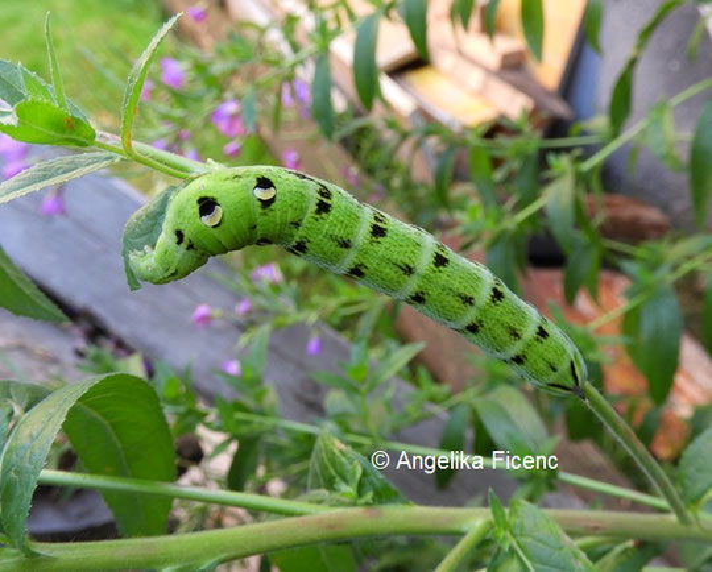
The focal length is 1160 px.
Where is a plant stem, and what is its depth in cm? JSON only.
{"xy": [636, 450], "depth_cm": 17.1}
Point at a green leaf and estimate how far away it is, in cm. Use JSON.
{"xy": [125, 446], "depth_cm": 19.1}
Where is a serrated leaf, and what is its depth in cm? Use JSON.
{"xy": [139, 82], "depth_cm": 14.4}
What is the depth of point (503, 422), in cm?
25.4
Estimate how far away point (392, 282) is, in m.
0.16
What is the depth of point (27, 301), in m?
0.19
